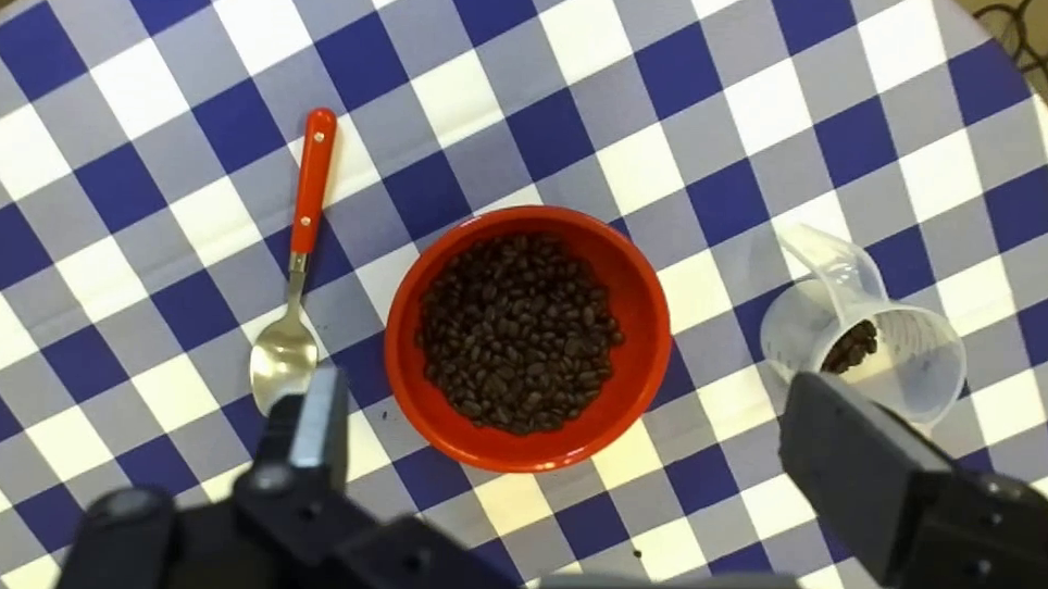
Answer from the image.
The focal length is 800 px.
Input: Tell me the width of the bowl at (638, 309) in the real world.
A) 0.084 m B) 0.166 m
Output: B)
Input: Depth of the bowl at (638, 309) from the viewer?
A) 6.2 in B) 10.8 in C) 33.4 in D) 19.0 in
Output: D)
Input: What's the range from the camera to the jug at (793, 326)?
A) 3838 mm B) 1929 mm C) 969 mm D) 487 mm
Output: D)
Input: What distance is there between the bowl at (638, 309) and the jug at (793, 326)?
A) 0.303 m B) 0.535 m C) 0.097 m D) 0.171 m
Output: C)
